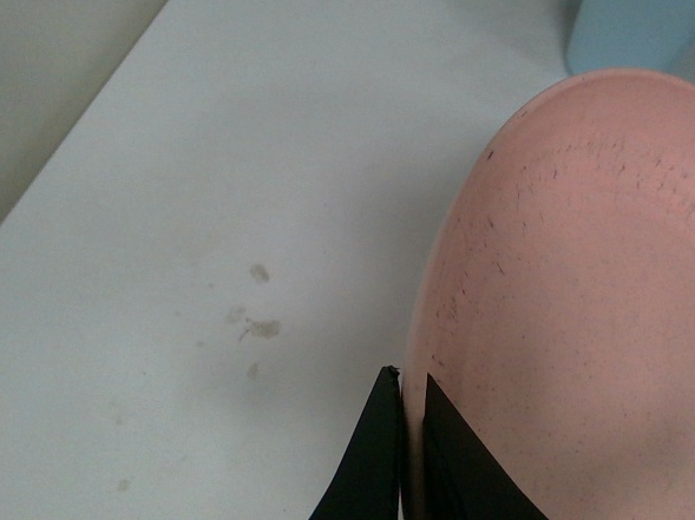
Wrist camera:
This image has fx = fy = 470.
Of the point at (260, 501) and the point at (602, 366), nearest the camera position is the point at (602, 366).
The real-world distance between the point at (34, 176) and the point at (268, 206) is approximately 16 centimetres.
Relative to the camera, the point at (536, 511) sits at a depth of 6 centimetres.
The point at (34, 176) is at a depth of 30 centimetres.
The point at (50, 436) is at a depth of 22 centimetres.
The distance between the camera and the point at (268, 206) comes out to 27 centimetres.
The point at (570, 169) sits 15 centimetres from the camera.
